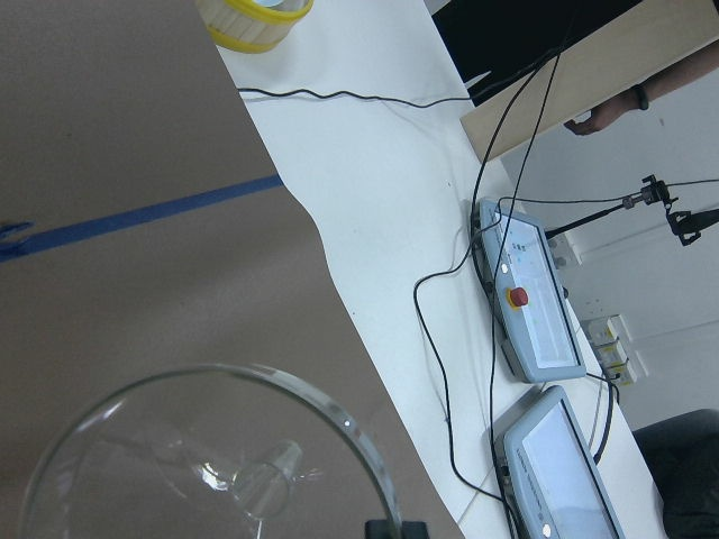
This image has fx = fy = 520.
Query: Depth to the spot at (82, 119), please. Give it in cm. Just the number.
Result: 34.1
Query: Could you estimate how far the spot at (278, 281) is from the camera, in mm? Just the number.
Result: 406
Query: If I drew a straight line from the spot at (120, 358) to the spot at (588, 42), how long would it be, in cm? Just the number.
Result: 83.1
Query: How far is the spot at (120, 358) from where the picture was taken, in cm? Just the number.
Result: 30.6
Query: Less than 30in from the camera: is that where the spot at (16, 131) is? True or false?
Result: True
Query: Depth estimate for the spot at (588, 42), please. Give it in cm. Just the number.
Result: 82.3
